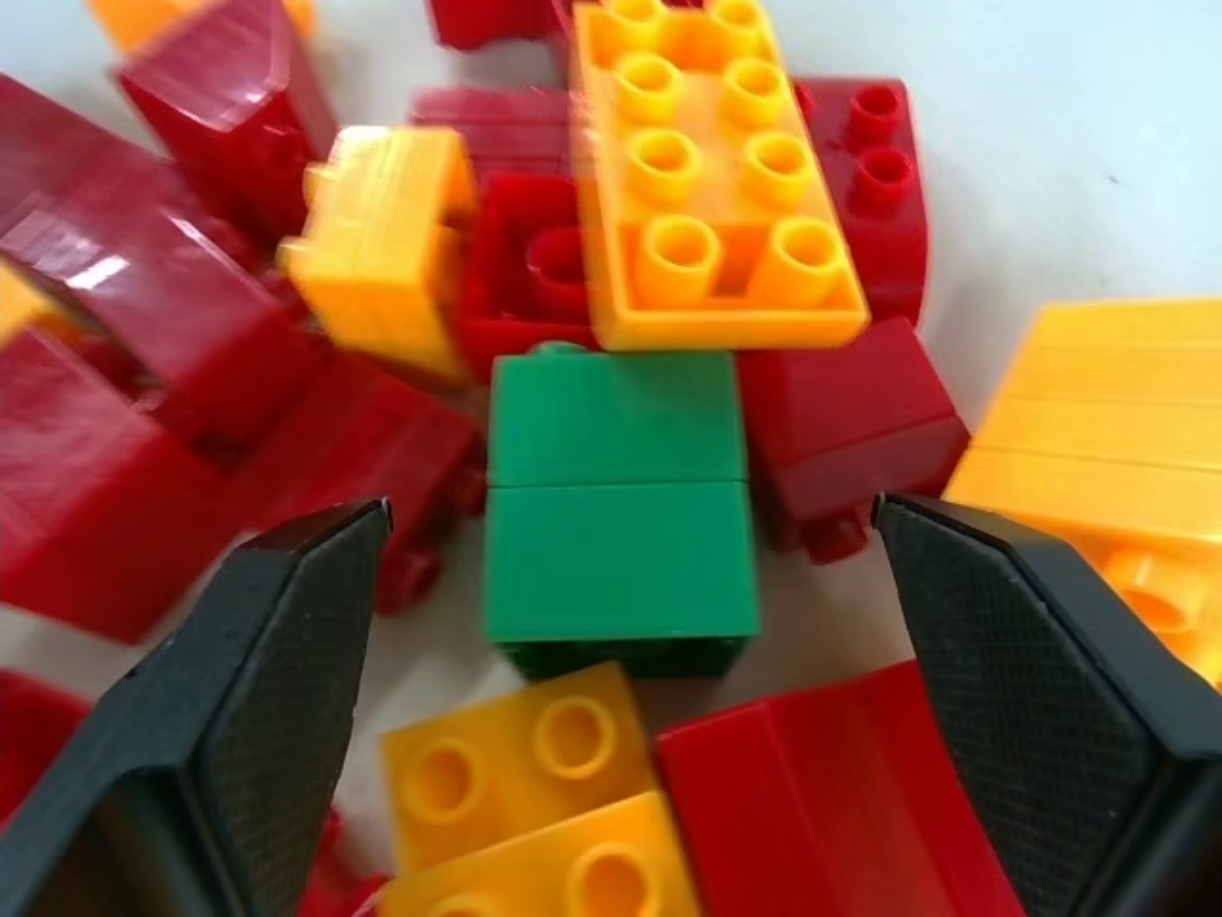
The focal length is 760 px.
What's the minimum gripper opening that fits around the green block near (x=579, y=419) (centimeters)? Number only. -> 1.8
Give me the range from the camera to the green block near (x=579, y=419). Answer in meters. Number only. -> 0.099
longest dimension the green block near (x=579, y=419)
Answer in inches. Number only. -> 1.3
